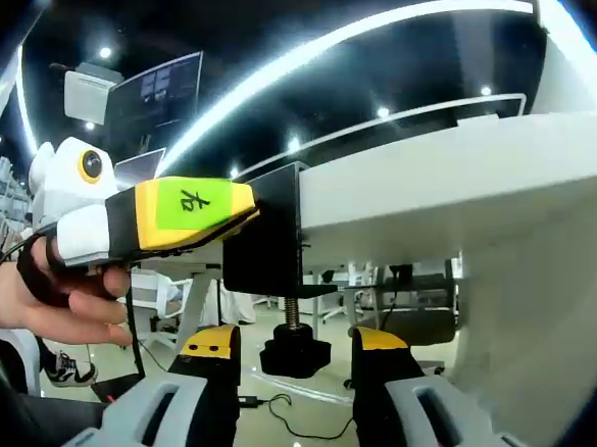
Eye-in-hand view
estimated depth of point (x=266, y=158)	13.5 ft
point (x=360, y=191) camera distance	0.2 ft
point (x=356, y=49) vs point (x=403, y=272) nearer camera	Point (x=403, y=272)
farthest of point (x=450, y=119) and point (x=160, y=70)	Point (x=450, y=119)
